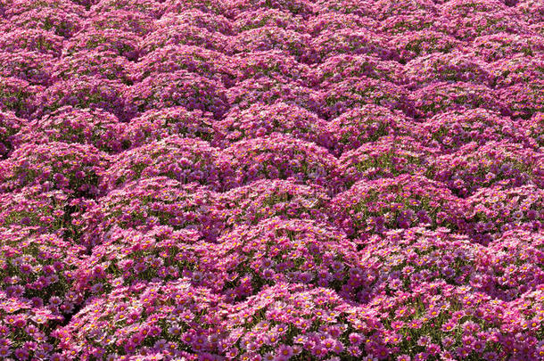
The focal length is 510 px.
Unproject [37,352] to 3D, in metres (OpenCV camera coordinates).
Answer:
(-2.60, 1.91, 5.62)

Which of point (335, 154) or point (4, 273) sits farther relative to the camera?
point (335, 154)

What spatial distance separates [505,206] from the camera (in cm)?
779

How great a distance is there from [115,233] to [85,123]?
391 cm

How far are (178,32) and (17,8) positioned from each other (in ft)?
22.4

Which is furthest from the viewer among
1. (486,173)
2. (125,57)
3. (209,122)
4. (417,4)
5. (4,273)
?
(417,4)

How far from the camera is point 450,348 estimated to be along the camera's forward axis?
5.38 m

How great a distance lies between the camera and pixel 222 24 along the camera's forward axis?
1558cm

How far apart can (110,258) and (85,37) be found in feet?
30.6

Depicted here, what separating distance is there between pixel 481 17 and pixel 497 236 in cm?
1032

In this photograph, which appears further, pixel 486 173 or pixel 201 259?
pixel 486 173

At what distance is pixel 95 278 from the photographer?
676 centimetres

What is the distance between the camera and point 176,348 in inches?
216

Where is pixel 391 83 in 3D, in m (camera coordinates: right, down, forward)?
(2.88, -2.33, 12.16)

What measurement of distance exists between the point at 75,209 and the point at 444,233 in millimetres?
5935

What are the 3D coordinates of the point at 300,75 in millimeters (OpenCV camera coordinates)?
(695, -2605, 12539)

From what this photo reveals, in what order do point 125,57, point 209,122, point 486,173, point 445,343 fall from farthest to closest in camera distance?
point 125,57, point 209,122, point 486,173, point 445,343

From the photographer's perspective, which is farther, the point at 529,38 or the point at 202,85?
the point at 529,38

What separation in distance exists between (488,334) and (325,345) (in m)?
1.74

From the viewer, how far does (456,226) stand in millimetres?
7816

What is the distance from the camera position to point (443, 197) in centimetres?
799

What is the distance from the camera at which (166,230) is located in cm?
711

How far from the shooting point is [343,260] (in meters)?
6.92
